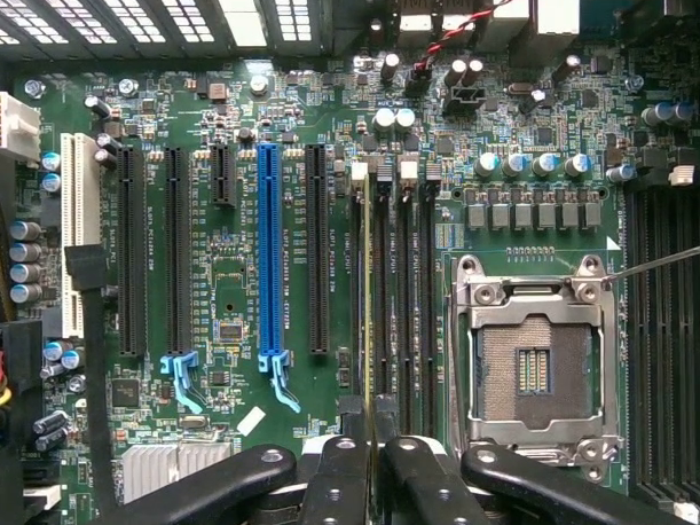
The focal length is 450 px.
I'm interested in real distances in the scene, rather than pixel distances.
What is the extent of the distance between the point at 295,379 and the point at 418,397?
56mm

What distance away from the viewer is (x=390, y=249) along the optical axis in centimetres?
20.5

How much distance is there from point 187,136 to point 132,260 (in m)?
0.061

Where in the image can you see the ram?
[367,299]

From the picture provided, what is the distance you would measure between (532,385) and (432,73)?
149 mm

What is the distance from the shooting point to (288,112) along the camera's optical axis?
0.206m

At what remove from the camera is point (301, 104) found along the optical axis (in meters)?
0.207

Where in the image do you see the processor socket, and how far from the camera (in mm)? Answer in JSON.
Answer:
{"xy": [535, 368], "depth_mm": 205}

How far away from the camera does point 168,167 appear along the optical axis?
7.74 inches

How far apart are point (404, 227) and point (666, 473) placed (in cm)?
16.4

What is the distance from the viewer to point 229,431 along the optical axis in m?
0.202

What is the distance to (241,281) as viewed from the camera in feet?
0.669

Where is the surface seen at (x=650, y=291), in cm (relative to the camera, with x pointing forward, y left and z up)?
(20.9, -13.9, -1.4)

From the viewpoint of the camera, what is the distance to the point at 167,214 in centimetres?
20.0

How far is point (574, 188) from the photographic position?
20.9 cm

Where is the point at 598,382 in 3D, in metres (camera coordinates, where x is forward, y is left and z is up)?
(0.205, -0.114, -0.055)
